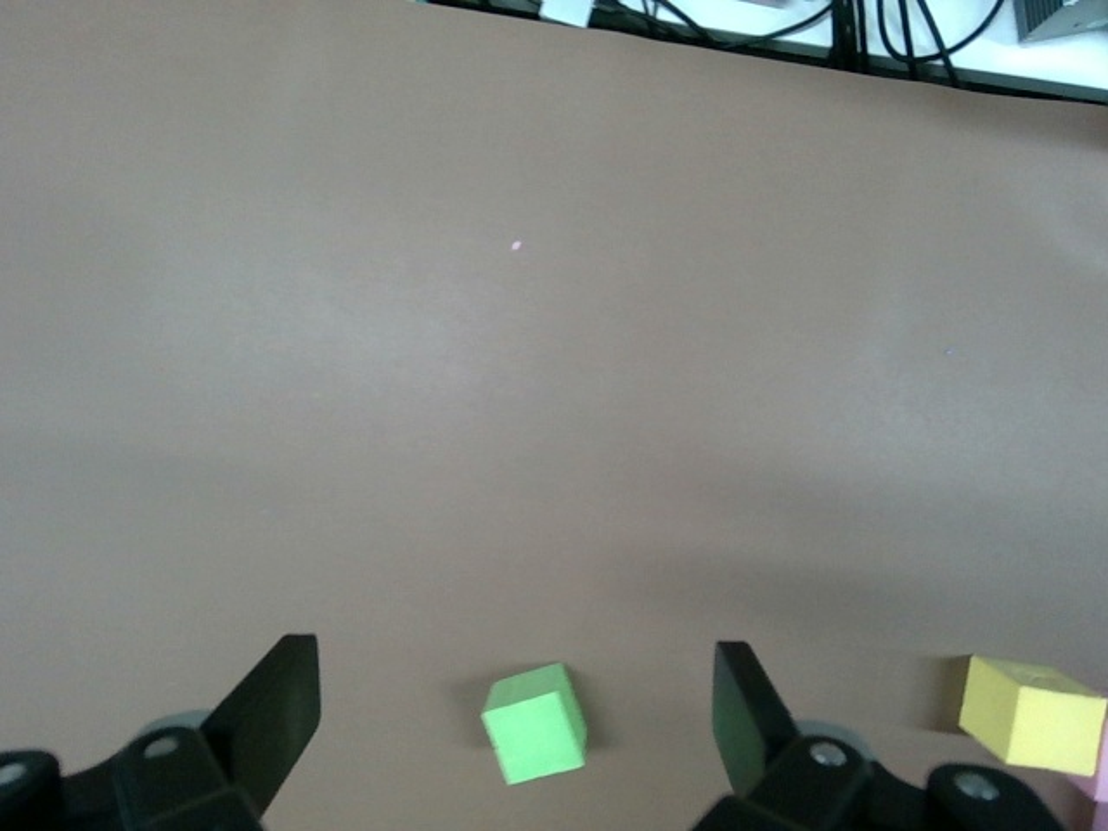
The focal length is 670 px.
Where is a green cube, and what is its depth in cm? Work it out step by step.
Pixel: (532, 717)
Edges: (518, 676), (551, 774)
Span in pixels = sqrt((551 - 518)**2 + (774 - 676)**2) = 103 px
Real span ~ 7.7 cm
Depth = focal length * real span / span in pixels = 670 * 7.7 / 103 = 50.1 cm
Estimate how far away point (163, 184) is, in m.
0.559
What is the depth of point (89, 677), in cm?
57.4
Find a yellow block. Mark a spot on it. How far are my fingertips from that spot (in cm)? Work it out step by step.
Where the fingertips would meet: pixel (517, 676), depth ~ 16.4 cm
Yellow block: pixel (1041, 719), depth ~ 48.8 cm
Forward = object depth - fingertip depth = 48.8 - 16.4 = 32.4 cm
Right of the fingertips ~ 36.4 cm
Down from the fingertips ~ 15.5 cm
Total distance = sqrt(forward**2 + right**2 + down**2) = sqrt(32.4**2 + 36.4**2 + 15.5**2) = 51.1 cm
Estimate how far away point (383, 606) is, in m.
0.564
